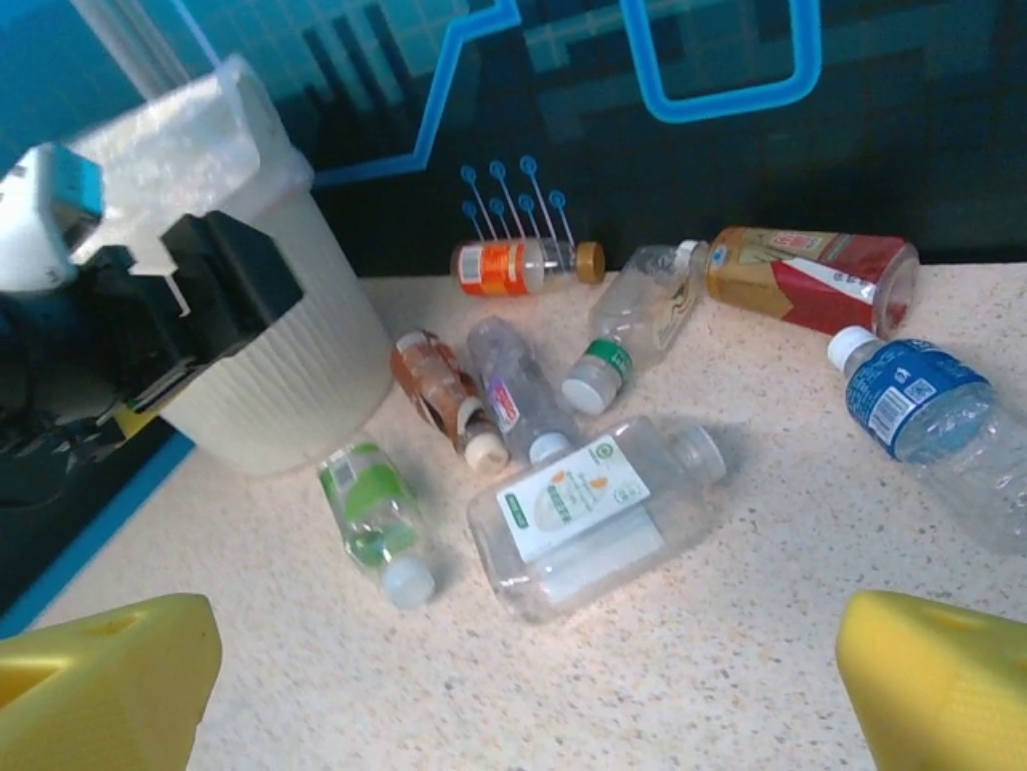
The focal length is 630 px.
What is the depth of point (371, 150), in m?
0.68
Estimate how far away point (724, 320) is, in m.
0.53
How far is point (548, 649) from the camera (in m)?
0.38
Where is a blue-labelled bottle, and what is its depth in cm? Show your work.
Location: (933, 410)
Opposite edges: (910, 465), (990, 383)
Size in the image = √((990 - 910)² + (465 - 383)²) = 115 px
Real size ≈ 5.9 cm
Depth = focal length × real size / size in the image = 630 × 5.9 / 115 = 32.3 cm
